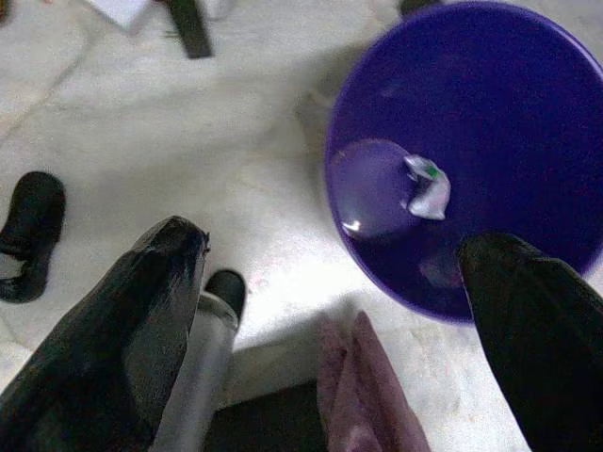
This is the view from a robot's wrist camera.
Q1. Which is the closer of the two, point x=496, y=14 or point x=325, y=37?
A1. point x=496, y=14

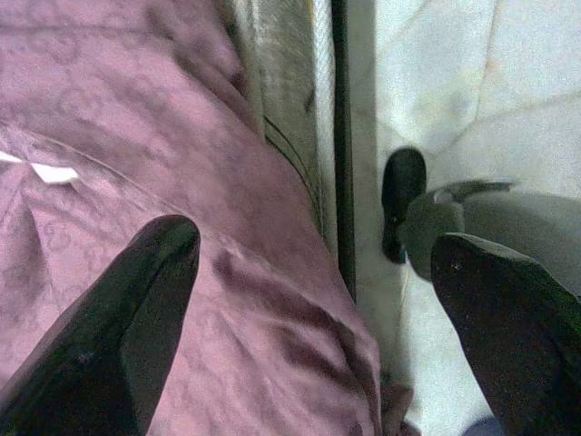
Q2. Which is the closer of the two, point x=163, y=337 or point x=424, y=37?
A2. point x=163, y=337

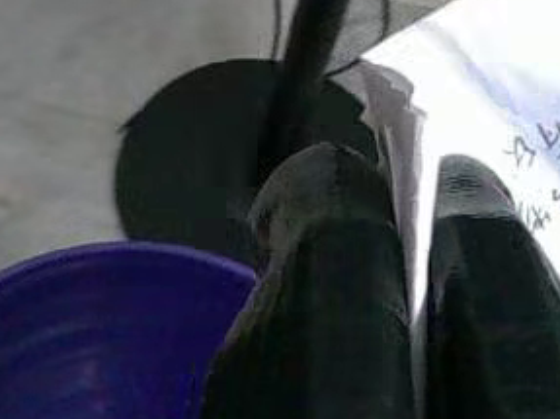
Q3. Which is the closer of the two, point x=443, y=316 or point x=240, y=12?
A3. point x=443, y=316

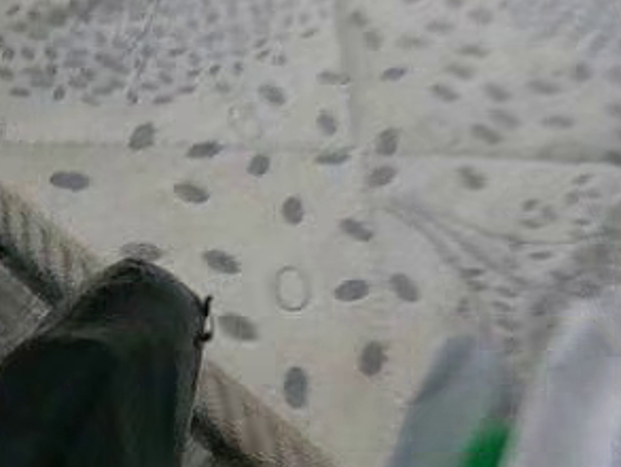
Q4. Which is the closer of the two, point x=316, y=440 or point x=357, y=5?
A4. point x=316, y=440

